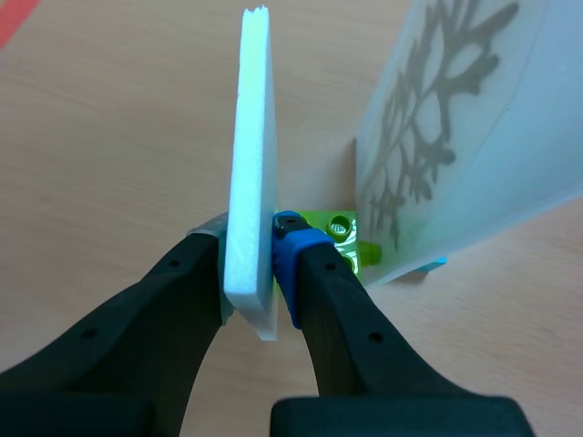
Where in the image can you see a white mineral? not in this picture
